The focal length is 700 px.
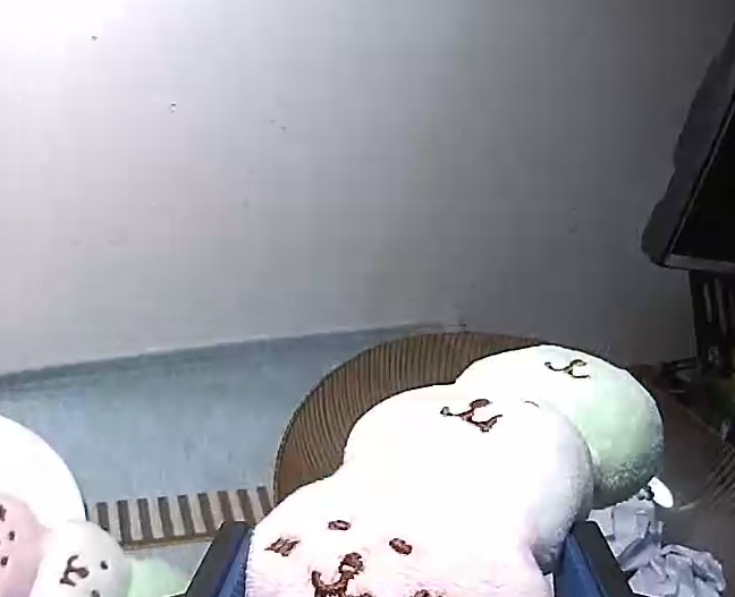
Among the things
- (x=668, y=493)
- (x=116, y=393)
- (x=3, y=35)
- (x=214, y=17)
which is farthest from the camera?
(x=116, y=393)

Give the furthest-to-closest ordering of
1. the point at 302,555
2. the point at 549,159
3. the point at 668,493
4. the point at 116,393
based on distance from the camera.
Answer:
the point at 549,159 → the point at 116,393 → the point at 668,493 → the point at 302,555

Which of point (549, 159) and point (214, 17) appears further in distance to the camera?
point (549, 159)

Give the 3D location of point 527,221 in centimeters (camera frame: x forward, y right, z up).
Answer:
(42.6, 9.9, 4.9)

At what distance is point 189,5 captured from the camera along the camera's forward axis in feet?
0.933

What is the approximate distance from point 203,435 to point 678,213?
0.275 m

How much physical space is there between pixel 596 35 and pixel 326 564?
1.156 feet

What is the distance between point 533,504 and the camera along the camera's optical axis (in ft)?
0.361

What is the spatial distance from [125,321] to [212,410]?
7.2cm

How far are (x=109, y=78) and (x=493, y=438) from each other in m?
0.251

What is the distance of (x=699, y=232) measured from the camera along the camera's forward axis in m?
0.324

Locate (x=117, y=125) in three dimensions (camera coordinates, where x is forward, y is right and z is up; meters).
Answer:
(0.303, -0.116, 0.082)

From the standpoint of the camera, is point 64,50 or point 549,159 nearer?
point 64,50

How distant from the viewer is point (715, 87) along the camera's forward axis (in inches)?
11.51

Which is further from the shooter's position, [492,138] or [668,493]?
[492,138]

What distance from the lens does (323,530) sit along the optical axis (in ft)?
0.357

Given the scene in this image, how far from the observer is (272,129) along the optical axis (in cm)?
33.4

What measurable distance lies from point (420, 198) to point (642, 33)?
0.170 metres

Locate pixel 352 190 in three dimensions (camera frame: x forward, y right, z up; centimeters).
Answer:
(37.1, -0.8, 5.8)

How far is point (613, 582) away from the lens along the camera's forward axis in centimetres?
9.4

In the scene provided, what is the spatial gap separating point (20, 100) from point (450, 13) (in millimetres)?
210

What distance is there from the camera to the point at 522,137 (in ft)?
1.279

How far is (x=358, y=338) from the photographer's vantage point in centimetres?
42.7
